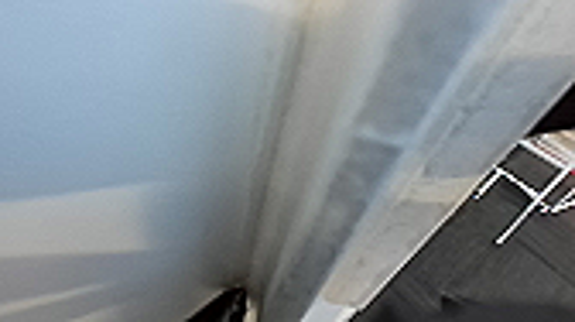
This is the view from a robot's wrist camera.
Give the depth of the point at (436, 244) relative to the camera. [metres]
1.398 metres from the camera.
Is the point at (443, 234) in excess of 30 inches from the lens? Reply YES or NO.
YES.
